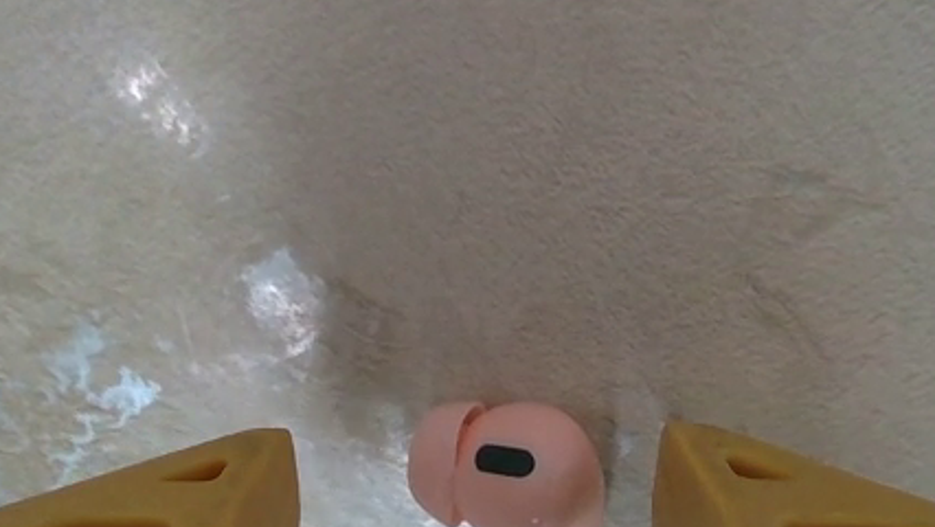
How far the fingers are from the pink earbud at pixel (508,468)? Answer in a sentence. The pink earbud at pixel (508,468) sits 3 millimeters from the gripper's fingertips.
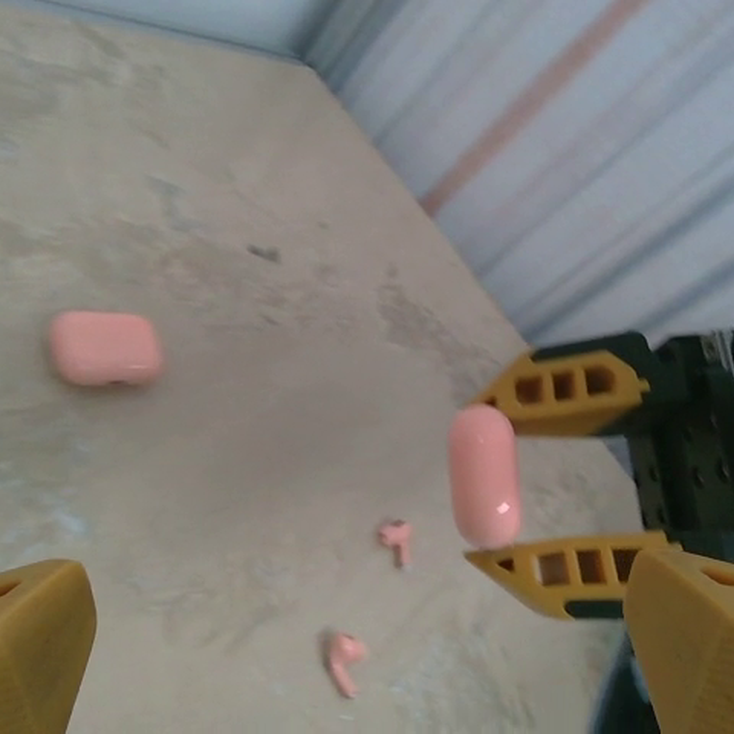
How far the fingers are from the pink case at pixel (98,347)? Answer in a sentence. The pink case at pixel (98,347) sits 272 millimeters from the gripper's fingertips.
